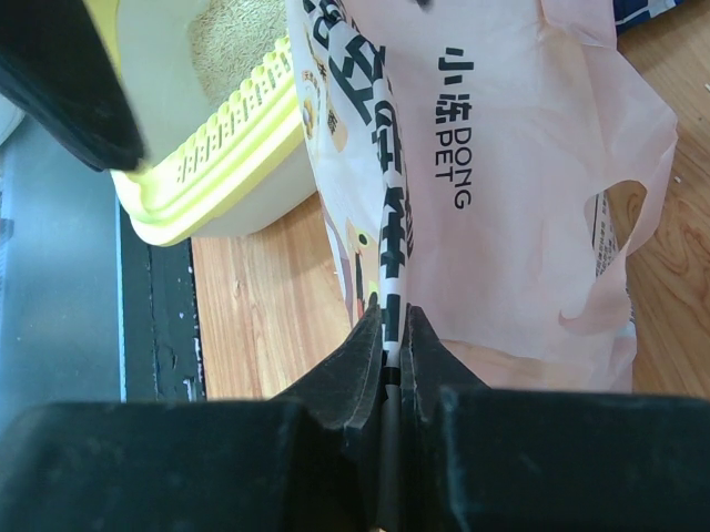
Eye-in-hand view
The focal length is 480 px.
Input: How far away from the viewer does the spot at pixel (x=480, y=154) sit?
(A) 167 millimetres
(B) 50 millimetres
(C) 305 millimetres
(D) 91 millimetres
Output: A
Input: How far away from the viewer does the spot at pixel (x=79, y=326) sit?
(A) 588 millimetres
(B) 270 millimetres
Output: A
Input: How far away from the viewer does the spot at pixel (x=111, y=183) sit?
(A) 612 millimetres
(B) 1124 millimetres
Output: A
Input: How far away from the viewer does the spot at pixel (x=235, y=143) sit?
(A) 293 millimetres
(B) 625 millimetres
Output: A
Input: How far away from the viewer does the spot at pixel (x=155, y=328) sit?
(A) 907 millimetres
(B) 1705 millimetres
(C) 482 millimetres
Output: C
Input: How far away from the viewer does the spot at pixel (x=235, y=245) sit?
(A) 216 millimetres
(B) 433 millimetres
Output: B
